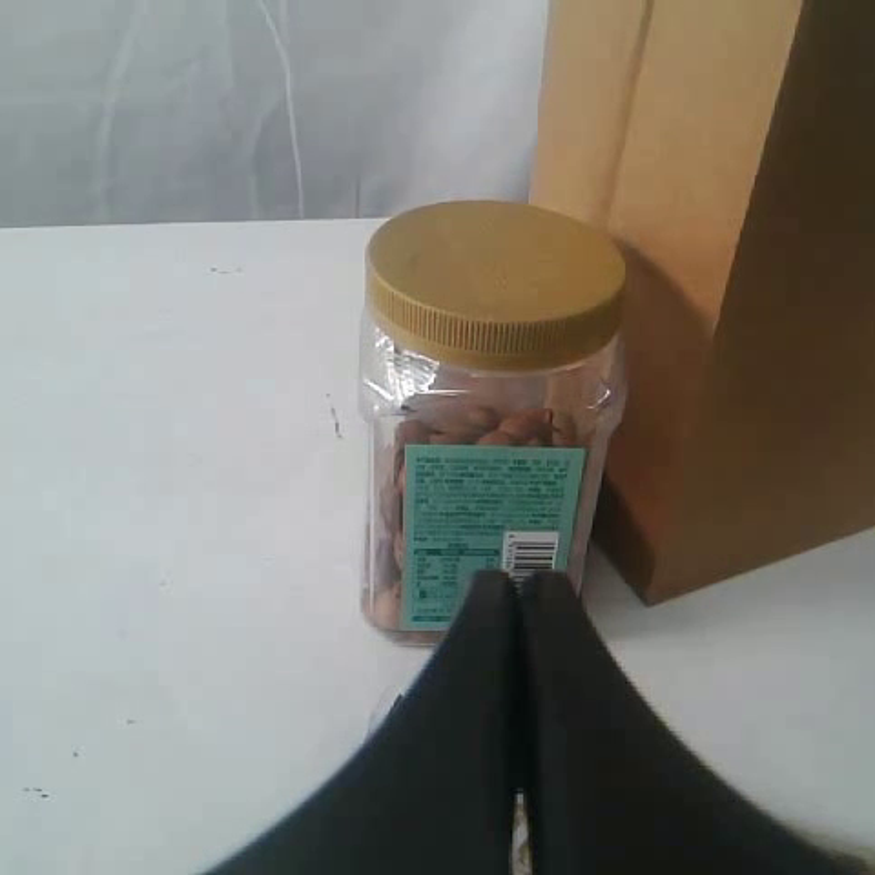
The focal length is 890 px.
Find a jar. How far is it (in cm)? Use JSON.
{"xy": [491, 369], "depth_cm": 27.0}
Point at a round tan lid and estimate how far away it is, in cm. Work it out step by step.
Pixel: (478, 283)
Edges: (367, 285), (622, 285)
Size in the image = 622 - 367 = 255 px
Actual size ~ 8.0 cm
Depth = focal length * actual size / size in the image = 890 * 8.0 / 255 = 27.9 cm
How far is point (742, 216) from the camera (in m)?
0.280
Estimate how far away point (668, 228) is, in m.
0.315
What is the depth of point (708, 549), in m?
0.376
